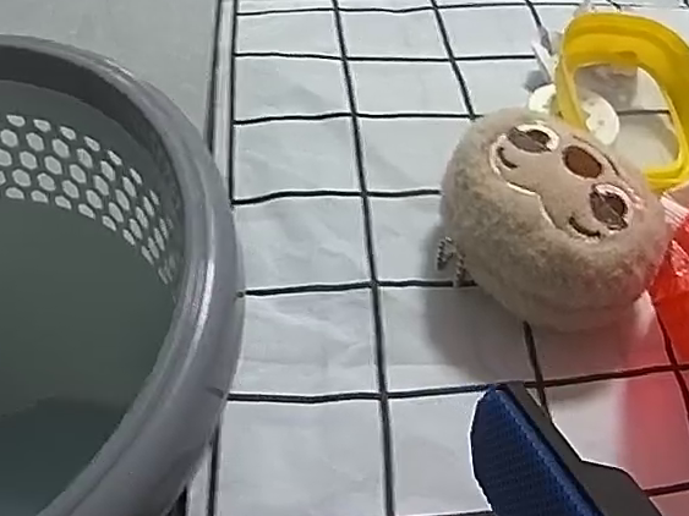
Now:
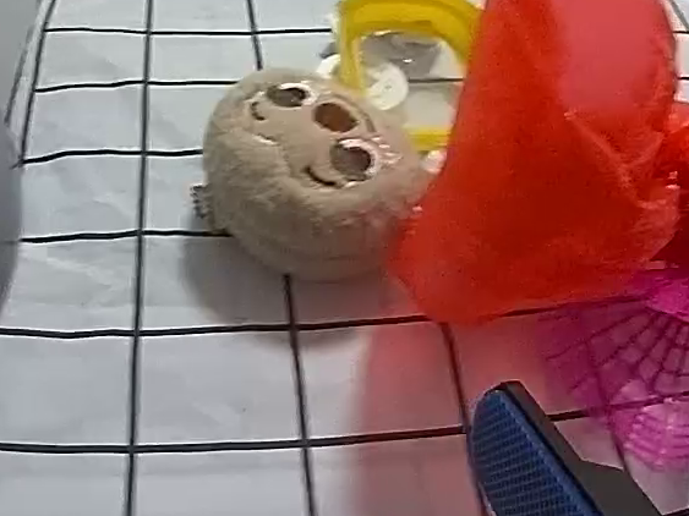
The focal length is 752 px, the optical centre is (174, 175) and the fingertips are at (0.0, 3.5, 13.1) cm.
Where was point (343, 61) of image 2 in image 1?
[559, 95]
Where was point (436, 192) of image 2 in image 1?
out of view
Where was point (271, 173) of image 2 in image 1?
[537, 225]
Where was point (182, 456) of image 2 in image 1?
out of view
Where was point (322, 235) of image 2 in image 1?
[592, 288]
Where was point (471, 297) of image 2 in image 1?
out of view
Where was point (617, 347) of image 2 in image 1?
out of view
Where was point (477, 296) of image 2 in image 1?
out of view
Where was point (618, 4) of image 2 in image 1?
out of view
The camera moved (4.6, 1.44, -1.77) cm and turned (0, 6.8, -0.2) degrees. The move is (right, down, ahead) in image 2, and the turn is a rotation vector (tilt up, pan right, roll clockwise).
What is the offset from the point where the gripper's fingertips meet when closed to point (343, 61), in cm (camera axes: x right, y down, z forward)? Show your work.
Same point in image 1: (559, 95)
Lens distortion: too large to triangulate
Depth by eye ≈ 27.1 cm
Right of the camera = (x - centre x) * depth / focal length = (343 - 174) * 27.1 / 752 = 6.1 cm
Down from the camera = (y - centre y) * depth / focal length = (61 - 175) * 27.1 / 752 = -4.1 cm
From the fingertips = (right, down, depth) - fingertips = (6.1, -4.1, 27.1) - (0.0, 3.5, 13.1) = (6.1, -7.6, 14.0) cm
Is that point where the fingertips would close? no
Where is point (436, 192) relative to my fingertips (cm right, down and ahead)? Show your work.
Same point in image 1: out of view, so can't triangulate
Depth by eye ≈ 17.7 cm
Right of the camera ≈ 6.4 cm
Down from the camera ≈ 0.4 cm
From the fingertips = (right, down, depth) - fingertips = (6.4, 0.4, 17.7) - (0.0, 3.5, 13.1) = (6.4, -3.1, 4.6) cm
Is that point where the fingertips would close? no
